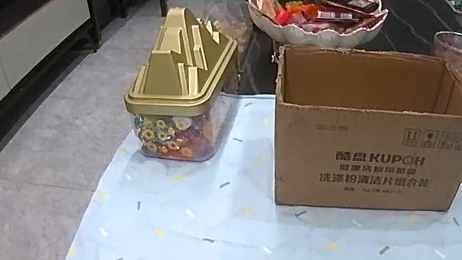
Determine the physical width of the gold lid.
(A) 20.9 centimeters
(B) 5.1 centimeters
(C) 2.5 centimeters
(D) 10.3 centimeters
(D)

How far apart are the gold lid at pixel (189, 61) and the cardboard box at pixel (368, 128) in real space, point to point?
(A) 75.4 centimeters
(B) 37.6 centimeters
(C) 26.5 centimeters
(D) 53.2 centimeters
(C)

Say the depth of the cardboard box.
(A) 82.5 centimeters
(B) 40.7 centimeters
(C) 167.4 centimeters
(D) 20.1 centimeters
(B)

